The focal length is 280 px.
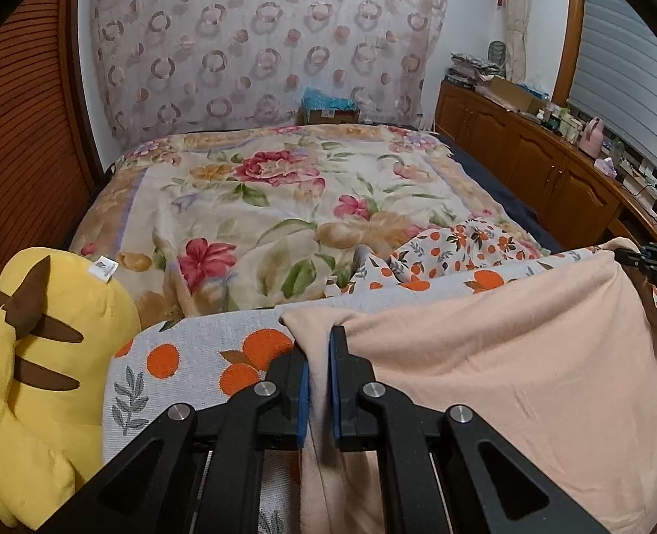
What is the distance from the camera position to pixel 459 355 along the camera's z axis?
0.431 ft

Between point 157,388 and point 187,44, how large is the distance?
179.1 centimetres

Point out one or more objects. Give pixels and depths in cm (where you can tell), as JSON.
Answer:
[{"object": "floral blanket", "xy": [283, 198], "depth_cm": 67.8}, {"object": "yellow plush toy", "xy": [42, 370]}, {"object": "sheer circle-patterned curtain", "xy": [261, 43], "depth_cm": 120.3}, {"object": "peach garment", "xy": [502, 370], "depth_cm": 12.8}, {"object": "bed", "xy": [513, 204], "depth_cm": 80.0}]

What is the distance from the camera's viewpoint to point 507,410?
11.2 cm

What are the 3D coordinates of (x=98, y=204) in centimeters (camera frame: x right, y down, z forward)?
(-62.3, -17.1, 56.3)

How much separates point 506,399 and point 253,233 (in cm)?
54.0

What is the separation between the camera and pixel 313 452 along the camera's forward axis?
0.091 meters

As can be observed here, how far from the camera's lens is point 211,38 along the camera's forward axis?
3.586 feet

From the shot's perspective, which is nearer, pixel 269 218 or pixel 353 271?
pixel 353 271

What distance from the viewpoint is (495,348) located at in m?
0.138

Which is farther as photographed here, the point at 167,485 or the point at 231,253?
the point at 231,253

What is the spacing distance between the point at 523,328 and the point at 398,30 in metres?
1.931

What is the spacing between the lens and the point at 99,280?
0.850ft

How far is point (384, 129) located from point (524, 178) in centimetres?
83.1

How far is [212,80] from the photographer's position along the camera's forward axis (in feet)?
4.215

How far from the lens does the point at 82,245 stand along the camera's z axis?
1.482 ft

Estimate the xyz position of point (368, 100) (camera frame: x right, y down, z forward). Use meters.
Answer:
(0.266, -1.087, 1.604)
